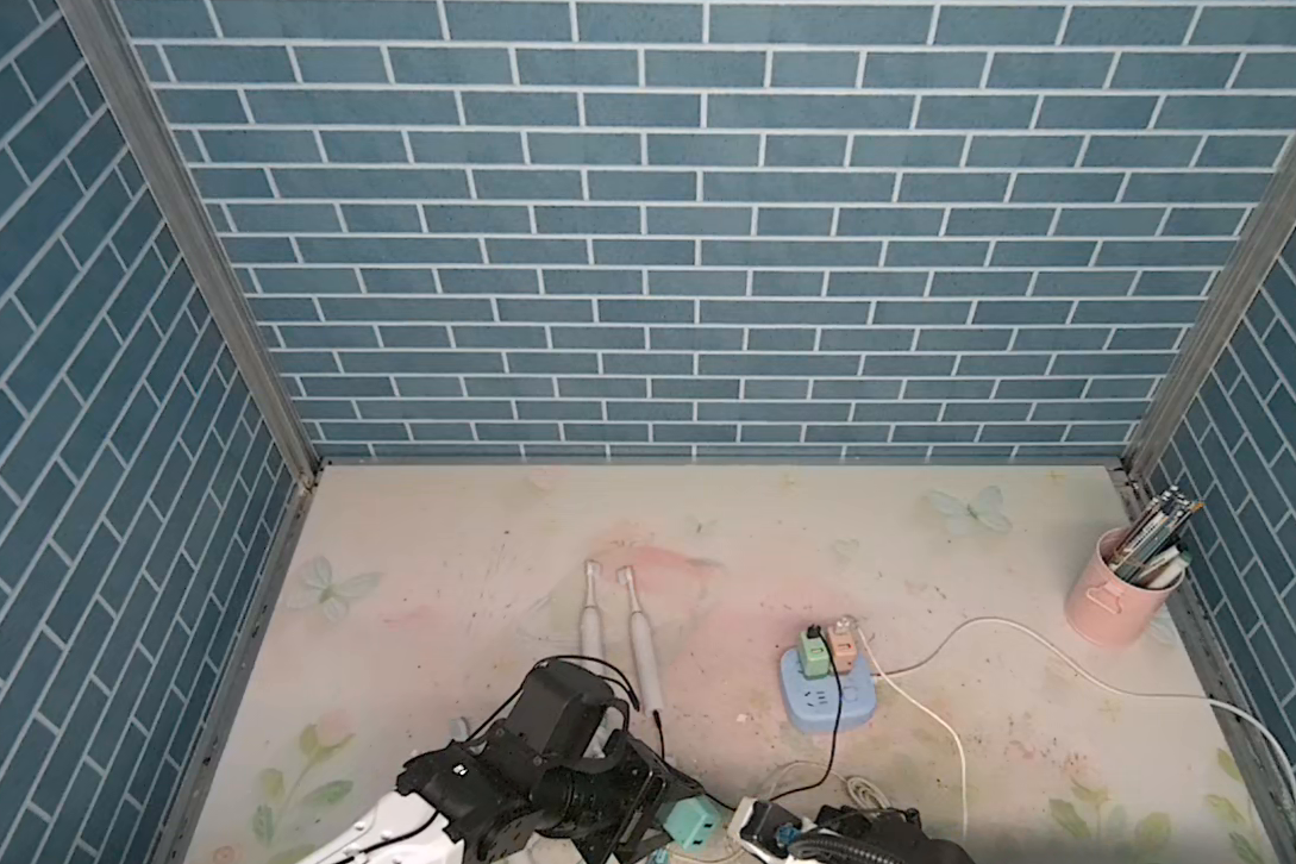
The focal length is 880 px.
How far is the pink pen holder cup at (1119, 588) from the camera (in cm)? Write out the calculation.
Endpoints: (1088, 637), (1150, 540)
Actual size ≈ 13.3 cm
Size in pixels = √((1150 − 1088)² + (637 − 540)²) = 115 px
Depth = focal length × actual size ÷ size in pixels = 880 × 13.3 ÷ 115 = 101.8 cm
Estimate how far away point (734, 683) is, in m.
1.009
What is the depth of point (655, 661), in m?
1.015
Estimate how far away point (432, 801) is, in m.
0.569
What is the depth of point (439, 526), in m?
1.169
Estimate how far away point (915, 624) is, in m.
1.064
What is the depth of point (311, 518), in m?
1.171
